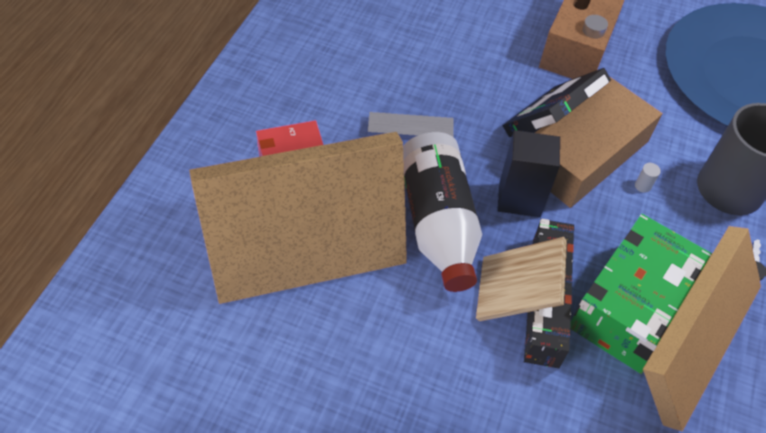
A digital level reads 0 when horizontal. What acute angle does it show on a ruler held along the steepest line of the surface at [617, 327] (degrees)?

90

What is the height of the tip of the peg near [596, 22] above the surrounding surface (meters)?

0.012

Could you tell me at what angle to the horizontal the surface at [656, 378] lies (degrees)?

90

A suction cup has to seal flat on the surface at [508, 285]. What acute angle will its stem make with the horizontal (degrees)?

49

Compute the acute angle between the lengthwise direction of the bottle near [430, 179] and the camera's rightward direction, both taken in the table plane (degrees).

81

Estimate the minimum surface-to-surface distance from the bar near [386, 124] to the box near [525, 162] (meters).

0.069

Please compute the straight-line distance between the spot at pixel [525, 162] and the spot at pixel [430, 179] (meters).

0.088

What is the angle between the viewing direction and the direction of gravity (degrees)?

35

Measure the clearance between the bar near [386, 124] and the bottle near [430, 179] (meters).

0.034

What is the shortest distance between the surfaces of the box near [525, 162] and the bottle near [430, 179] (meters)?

0.031

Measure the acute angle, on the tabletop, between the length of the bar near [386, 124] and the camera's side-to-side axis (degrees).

3

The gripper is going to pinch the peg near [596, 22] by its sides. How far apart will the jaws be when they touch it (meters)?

0.025

